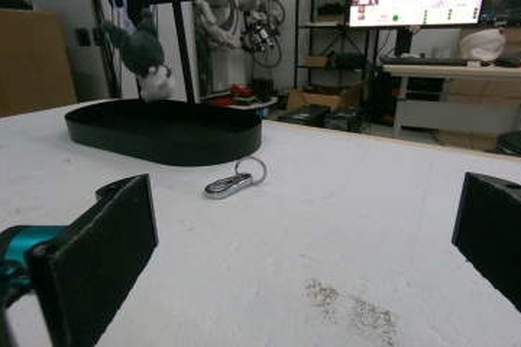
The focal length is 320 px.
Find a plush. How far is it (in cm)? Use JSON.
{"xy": [139, 46], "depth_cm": 44.9}
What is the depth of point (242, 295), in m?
0.174
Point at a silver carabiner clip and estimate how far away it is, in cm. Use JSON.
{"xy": [225, 187], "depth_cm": 28.2}
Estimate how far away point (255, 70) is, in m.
3.551
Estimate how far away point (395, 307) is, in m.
0.166
